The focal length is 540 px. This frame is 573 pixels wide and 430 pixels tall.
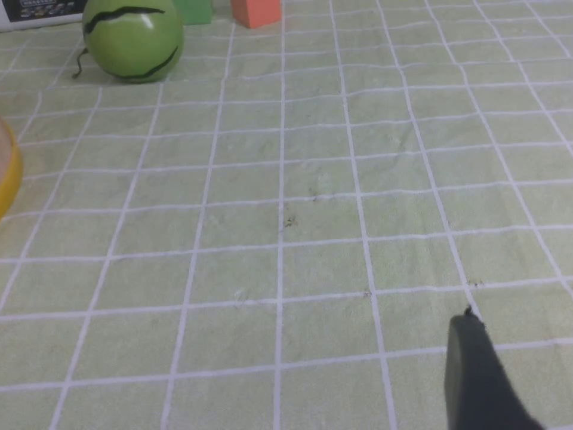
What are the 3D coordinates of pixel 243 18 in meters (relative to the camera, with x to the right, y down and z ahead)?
(-0.042, -0.193, 0.543)

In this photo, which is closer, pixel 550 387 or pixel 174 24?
pixel 550 387

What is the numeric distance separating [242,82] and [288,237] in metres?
0.192

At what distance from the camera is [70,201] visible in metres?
0.358

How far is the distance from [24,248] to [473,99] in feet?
1.057

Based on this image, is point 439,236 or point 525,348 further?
point 439,236

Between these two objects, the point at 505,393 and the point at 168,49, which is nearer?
the point at 505,393

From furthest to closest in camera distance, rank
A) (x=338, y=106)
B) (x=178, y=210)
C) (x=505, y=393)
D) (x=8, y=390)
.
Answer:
(x=338, y=106) > (x=178, y=210) > (x=8, y=390) > (x=505, y=393)

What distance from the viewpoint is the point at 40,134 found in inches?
16.59

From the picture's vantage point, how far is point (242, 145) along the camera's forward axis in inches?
15.25

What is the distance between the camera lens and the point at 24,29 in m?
0.582

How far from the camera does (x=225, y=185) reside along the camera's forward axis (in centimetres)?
35.6

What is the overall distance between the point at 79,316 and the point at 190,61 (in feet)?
0.920

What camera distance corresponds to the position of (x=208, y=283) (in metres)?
0.295

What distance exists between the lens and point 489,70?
43.4cm

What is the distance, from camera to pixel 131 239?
326mm

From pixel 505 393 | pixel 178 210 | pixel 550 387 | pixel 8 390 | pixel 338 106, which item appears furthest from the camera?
pixel 338 106

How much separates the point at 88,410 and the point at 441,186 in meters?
0.231

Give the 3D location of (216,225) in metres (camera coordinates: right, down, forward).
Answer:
(-0.042, 0.006, 0.328)

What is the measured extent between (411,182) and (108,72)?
0.267 meters

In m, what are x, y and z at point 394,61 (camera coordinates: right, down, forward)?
(0.093, -0.131, 0.460)

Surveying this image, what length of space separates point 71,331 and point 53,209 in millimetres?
103

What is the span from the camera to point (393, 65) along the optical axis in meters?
0.455
